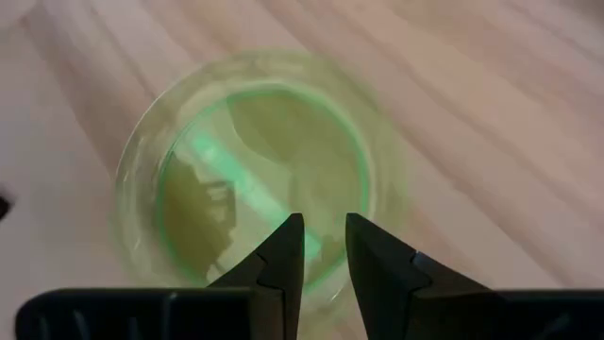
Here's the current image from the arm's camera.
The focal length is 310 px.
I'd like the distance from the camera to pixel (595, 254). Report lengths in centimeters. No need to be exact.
The depth is 13 centimeters.

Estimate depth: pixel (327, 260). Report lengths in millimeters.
About 152 millimeters.

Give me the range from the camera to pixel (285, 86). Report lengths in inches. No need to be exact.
That's 7 inches.

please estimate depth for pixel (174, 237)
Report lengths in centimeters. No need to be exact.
Roughly 17 centimeters from the viewpoint.

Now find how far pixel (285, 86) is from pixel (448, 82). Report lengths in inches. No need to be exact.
That's roughly 4 inches.

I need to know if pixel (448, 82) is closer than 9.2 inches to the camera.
yep

